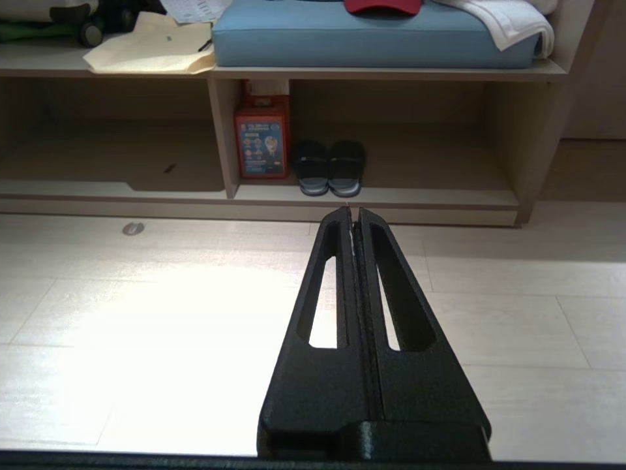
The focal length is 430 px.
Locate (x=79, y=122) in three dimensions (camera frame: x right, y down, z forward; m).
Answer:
(-0.849, -0.410, 1.542)

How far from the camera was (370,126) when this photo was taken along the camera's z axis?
1497mm

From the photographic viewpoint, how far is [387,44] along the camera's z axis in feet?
3.030

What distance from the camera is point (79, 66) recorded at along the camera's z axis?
3.210 feet

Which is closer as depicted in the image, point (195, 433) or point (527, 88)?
point (195, 433)

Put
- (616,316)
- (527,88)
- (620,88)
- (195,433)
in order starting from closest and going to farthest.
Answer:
(195,433) < (616,316) < (527,88) < (620,88)

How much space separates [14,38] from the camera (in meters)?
1.129

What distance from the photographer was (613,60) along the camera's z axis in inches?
54.10

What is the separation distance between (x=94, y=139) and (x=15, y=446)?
1.031 metres

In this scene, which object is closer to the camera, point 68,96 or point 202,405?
point 202,405

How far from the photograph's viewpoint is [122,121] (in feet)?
5.047

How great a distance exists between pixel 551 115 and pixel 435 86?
517 millimetres

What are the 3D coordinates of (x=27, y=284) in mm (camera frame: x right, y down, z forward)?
(-705, 123, 1038)

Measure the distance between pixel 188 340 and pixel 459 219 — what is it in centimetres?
77.7

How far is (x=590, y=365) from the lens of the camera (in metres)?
0.853

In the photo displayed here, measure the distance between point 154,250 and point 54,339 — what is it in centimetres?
31.8

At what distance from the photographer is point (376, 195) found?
46.73 inches

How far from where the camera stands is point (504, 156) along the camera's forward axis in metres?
1.252

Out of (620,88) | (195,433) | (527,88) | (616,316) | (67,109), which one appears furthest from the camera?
(67,109)

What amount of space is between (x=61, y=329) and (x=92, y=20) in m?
0.782

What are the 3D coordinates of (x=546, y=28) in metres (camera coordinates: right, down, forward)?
(0.498, -0.440, 0.896)

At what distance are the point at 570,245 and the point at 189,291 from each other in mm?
999
